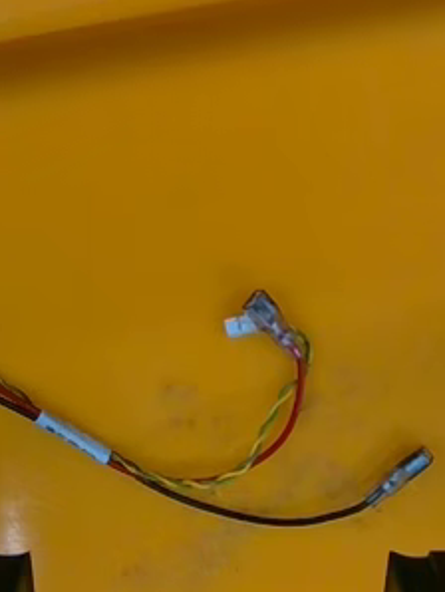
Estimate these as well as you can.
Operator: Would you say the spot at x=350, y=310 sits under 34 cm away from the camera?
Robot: Yes.
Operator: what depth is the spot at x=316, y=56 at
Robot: 19.0 cm.
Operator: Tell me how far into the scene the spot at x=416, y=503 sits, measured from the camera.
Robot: 23.9 cm.
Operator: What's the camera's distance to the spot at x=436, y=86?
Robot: 19.3 cm.
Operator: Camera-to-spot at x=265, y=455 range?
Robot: 23.1 cm.
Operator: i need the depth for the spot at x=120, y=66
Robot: 18.9 cm.
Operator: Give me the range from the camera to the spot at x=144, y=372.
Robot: 22.1 cm.
